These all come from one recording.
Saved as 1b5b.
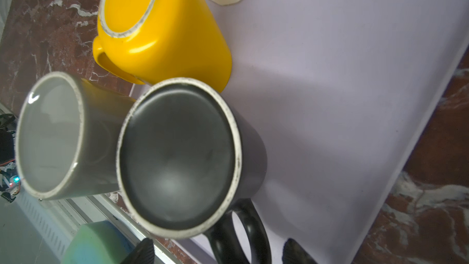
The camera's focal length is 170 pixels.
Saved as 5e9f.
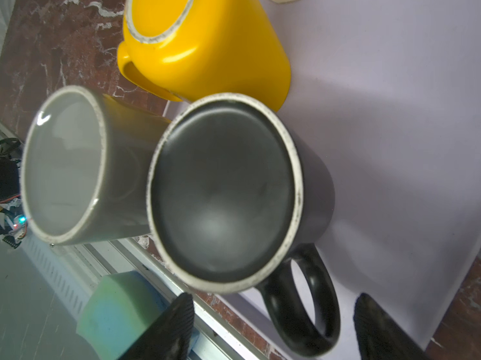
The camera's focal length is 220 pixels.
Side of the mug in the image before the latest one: left.
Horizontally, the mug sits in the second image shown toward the left.
